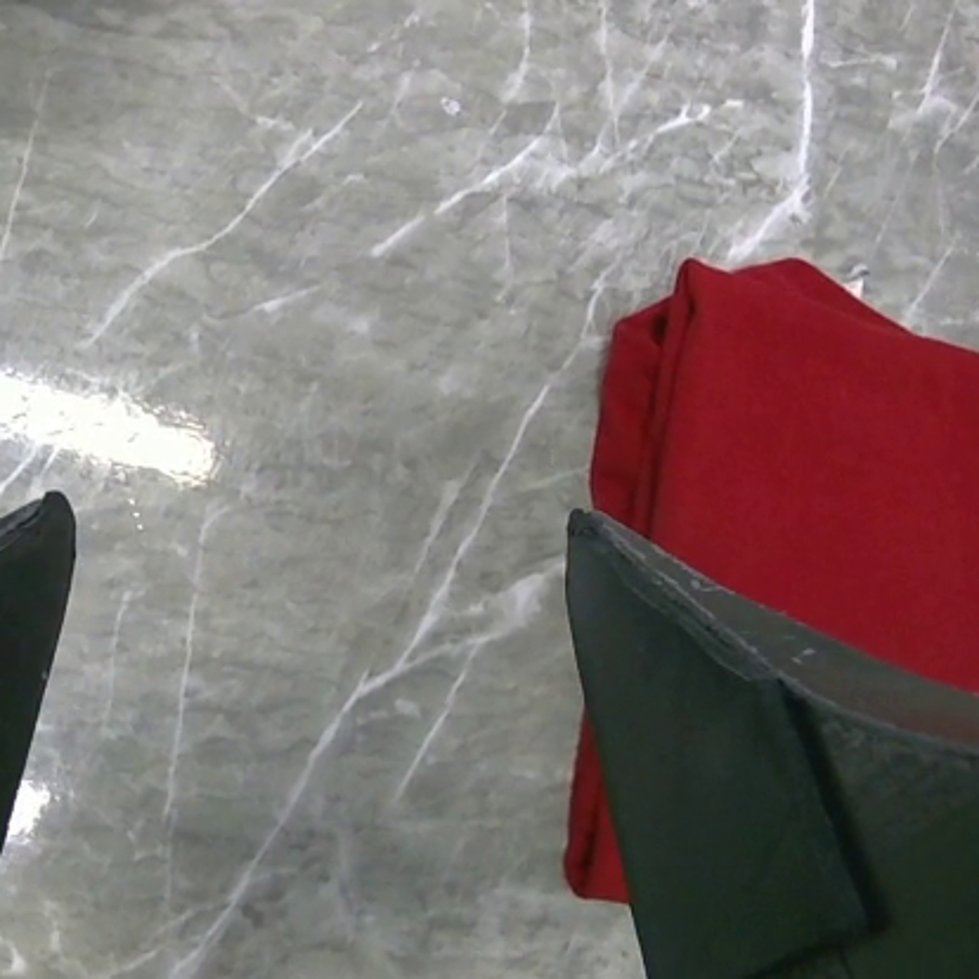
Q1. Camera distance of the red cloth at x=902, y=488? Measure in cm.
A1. 34.7

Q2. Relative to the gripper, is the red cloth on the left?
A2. No.

